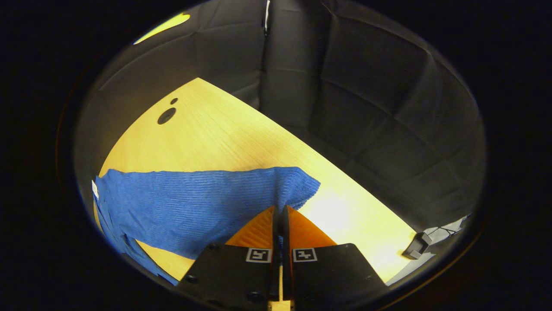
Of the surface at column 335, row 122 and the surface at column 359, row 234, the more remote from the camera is the surface at column 335, row 122.
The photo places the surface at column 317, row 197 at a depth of 154 mm.
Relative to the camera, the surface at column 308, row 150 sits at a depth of 184 mm.
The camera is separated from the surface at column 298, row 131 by 802 mm.
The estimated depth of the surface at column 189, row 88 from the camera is 293 mm.
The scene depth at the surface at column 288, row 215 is 117 mm.
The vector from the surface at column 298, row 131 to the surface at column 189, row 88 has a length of 636 mm.
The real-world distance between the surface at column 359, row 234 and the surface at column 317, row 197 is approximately 86 mm.
